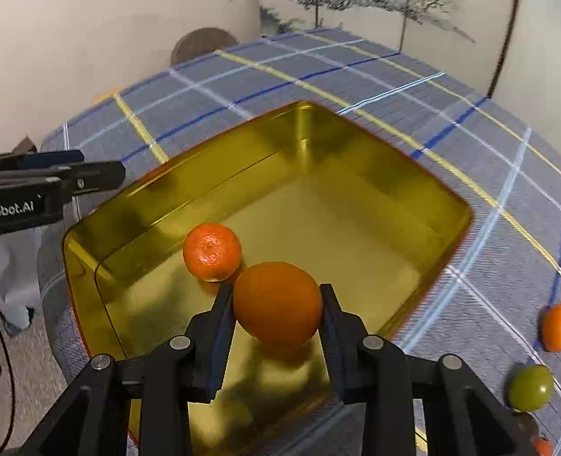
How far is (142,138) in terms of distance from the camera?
283 millimetres

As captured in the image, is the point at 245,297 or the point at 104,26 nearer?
the point at 245,297

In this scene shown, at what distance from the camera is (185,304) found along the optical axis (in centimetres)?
16.9

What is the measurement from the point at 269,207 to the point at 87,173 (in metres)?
0.136

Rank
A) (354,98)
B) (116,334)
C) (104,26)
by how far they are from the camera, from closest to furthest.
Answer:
(116,334)
(354,98)
(104,26)

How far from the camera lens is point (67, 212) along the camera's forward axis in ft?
0.723

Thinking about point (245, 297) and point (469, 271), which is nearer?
point (245, 297)

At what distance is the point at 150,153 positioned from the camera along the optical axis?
26.5cm

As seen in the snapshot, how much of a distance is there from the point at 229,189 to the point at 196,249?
8.0 centimetres

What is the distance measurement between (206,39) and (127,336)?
1.634 metres

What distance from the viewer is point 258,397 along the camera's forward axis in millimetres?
135

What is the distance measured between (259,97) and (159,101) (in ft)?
0.499

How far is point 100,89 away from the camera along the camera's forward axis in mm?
1122

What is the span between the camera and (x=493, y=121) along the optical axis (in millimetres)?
309

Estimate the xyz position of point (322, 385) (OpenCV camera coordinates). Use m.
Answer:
(0.025, 0.092, 0.137)

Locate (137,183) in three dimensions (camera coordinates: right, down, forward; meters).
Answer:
(-0.100, -0.031, 0.170)

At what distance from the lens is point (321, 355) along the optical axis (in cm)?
14.8

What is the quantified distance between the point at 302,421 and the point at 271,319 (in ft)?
0.275

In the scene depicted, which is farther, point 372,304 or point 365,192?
point 365,192

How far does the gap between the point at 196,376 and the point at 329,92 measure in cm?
35.5

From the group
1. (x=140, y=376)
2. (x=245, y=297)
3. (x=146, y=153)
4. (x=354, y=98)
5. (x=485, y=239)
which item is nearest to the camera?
(x=140, y=376)

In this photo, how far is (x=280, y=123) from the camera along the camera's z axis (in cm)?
22.4

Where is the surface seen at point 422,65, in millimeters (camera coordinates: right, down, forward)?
(289, -325, 420)
